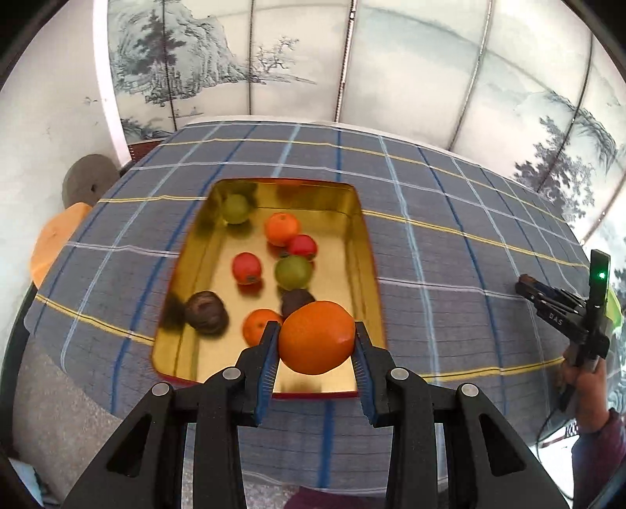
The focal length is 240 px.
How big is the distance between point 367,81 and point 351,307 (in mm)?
873

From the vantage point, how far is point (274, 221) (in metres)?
0.259

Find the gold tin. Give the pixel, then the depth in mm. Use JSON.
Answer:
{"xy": [364, 250], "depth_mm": 241}

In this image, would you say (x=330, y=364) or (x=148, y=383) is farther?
(x=148, y=383)

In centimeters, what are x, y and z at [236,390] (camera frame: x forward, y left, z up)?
(6.8, 2.5, -4.1)

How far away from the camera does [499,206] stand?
416mm

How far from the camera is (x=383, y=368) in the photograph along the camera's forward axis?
78 millimetres

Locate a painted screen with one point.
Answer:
(274, 58)

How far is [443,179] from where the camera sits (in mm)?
435

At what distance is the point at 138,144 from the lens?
1.161 m

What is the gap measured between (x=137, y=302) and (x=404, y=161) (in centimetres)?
53.4

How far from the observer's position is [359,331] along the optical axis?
0.103 meters

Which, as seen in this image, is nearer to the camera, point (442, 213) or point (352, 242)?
point (352, 242)

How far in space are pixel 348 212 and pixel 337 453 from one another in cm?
27.0

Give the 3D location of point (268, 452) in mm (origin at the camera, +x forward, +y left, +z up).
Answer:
(148, 36, -149)

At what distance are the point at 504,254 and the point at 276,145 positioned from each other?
0.480 m

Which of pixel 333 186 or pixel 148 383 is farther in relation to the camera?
pixel 333 186

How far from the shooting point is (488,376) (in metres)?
0.193

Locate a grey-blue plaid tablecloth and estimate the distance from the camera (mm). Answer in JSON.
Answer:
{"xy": [450, 250], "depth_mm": 303}

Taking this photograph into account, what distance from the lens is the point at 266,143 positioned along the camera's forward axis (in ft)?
1.475

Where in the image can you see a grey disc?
(84, 184)
